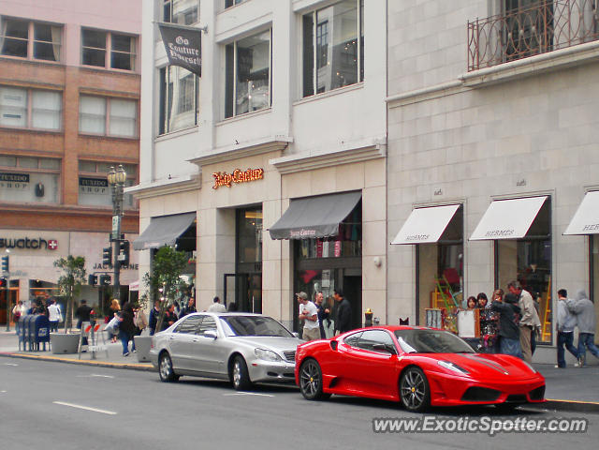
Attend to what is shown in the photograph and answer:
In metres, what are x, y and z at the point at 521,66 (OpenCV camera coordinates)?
(5.05, -3.61, 20.61)

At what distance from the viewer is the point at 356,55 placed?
26.2m

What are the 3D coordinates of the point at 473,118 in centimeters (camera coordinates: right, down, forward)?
(423, -259, 2209)

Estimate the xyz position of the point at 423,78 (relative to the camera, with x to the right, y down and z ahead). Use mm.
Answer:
(3214, -3797, 23500)

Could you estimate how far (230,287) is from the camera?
3152 cm

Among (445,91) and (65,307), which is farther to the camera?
(65,307)

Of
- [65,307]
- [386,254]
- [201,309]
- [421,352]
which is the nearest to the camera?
[421,352]

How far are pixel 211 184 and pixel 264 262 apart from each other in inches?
163

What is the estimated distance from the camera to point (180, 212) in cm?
3356

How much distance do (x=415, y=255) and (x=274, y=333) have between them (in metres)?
6.22

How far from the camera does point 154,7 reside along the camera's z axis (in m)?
35.1

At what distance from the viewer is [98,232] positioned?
55.8 metres

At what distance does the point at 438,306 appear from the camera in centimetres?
2333

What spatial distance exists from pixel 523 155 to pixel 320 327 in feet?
24.9

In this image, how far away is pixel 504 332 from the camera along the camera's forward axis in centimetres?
1702

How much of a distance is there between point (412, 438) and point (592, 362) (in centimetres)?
966

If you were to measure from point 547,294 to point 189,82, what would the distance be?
698 inches

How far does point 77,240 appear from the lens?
180 feet

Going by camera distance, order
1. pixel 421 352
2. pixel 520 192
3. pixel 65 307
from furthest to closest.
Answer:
pixel 65 307, pixel 520 192, pixel 421 352

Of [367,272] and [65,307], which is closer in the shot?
[367,272]

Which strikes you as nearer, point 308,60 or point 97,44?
point 308,60

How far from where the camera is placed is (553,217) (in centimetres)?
1997

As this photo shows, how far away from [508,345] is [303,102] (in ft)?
42.2
